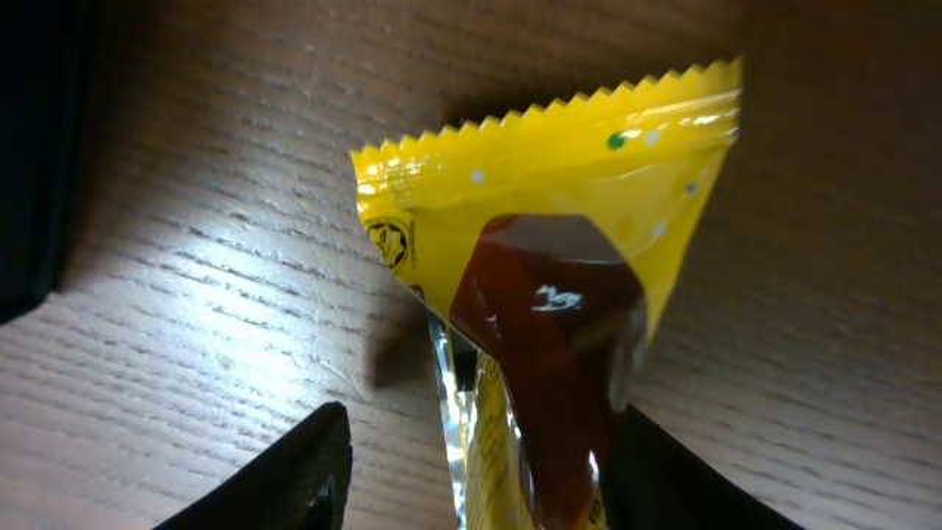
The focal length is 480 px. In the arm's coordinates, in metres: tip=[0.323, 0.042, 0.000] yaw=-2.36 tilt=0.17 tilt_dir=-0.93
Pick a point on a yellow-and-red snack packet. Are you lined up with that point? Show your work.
Yellow-and-red snack packet: at (560, 280)
Spot straight below the gripper: (464, 412)
Offset right in the picture ≈ 0.016 m
Offset up in the picture ≈ 0.033 m
Picture right, in the arm's axes = (cos(yaw), sin(yaw)) = (cos(-2.36), sin(-2.36)) = (-0.710, -0.704)
Picture up, in the arm's axes = (-sin(yaw), cos(yaw)) = (0.704, -0.710)
Move = offset right × picture right + offset up × picture up = 0.016 × (-0.710, -0.704) + 0.033 × (0.704, -0.710) = (0.012, -0.035) m
Goal = tip + move = (0.323, 0.042) + (0.012, -0.035) = (0.335, 0.007) m
Length of the move = √(0.012² + (-0.035)²) = 0.037 m
Lined up (within 0.02 m)? 0.037 ≥ 0.02, so no
